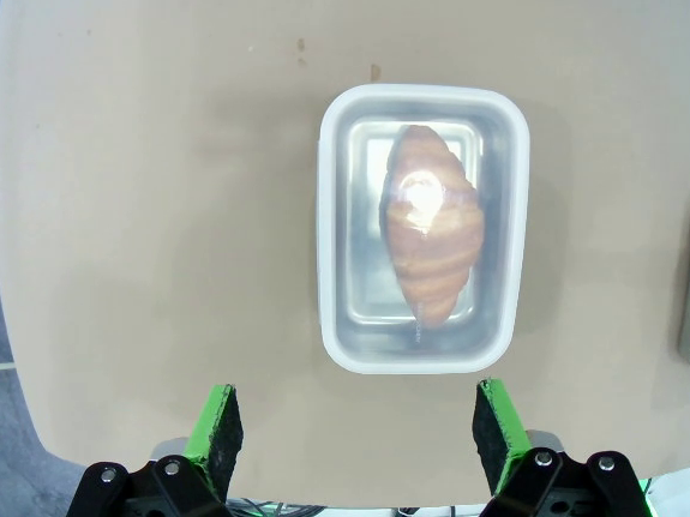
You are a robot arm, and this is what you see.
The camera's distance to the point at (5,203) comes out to 329 mm.
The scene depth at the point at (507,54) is 293 mm.
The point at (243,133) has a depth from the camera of 313 mm.
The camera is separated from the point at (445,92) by 260 mm.
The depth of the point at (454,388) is 362 mm.
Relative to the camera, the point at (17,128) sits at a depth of 311 mm.
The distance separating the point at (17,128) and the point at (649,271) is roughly 599 mm.
